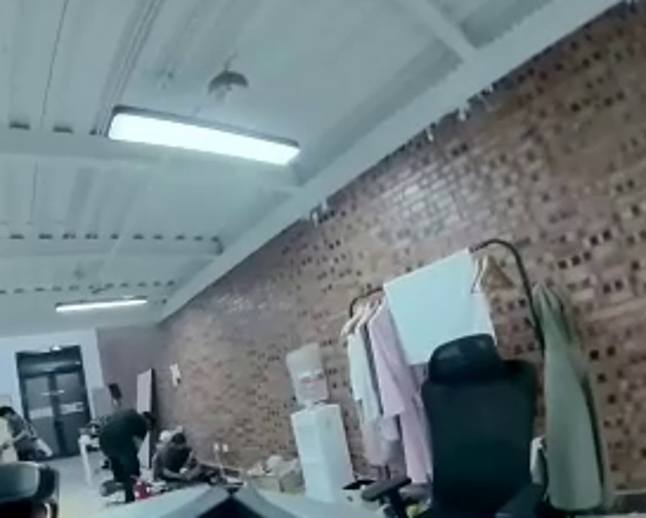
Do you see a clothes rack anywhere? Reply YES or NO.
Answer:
YES.
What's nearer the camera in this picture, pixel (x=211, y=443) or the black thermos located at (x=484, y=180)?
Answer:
Black thermos not found.
